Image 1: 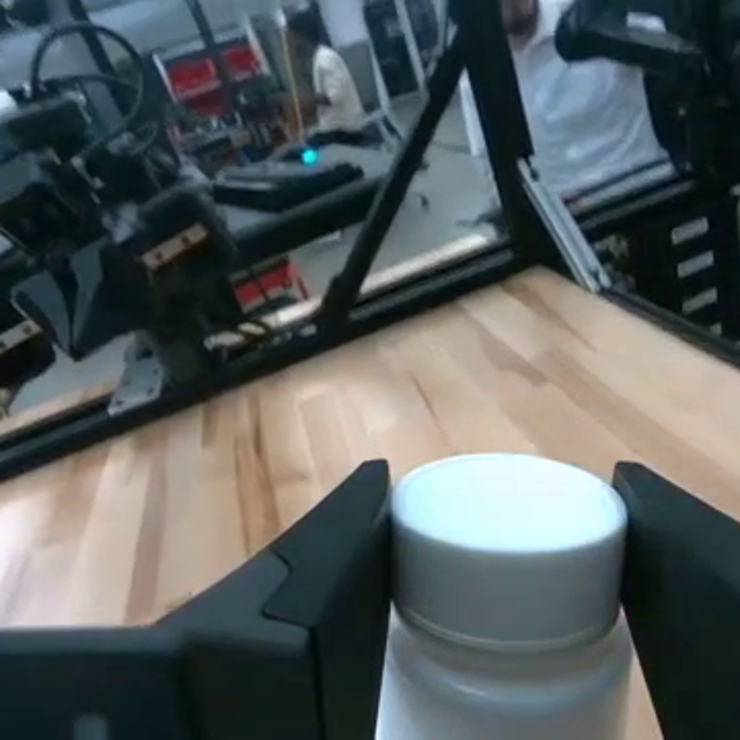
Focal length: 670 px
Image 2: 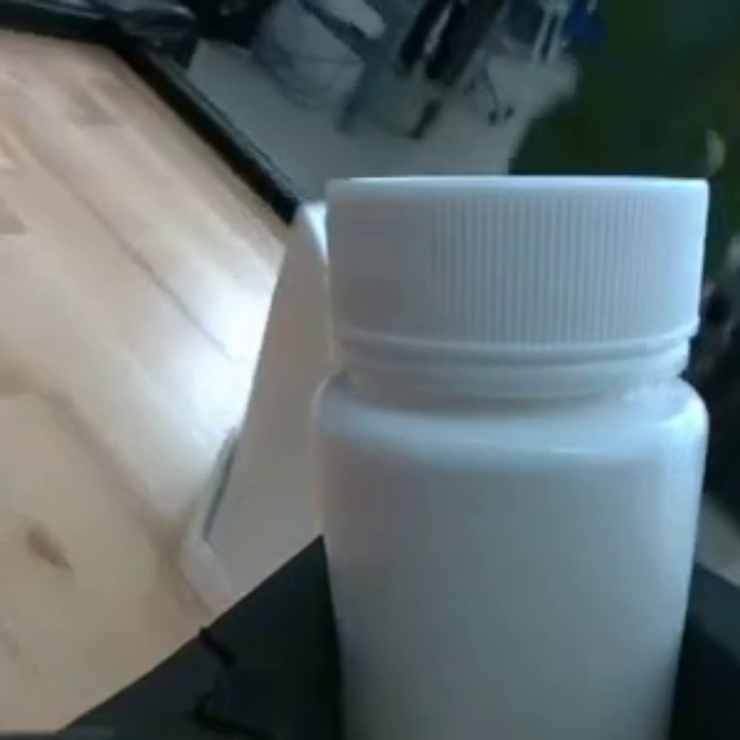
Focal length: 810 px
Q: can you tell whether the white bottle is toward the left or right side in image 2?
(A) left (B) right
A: B
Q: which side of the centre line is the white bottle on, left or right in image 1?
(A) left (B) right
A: B
